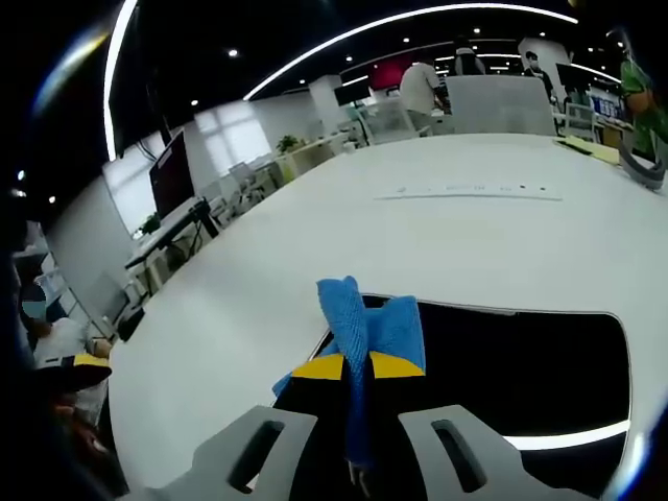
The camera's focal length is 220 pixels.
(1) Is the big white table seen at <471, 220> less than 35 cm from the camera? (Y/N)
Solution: Y
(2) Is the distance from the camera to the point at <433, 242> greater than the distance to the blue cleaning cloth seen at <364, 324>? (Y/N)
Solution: Y
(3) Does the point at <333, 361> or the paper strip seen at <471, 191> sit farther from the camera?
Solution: The paper strip seen at <471, 191>
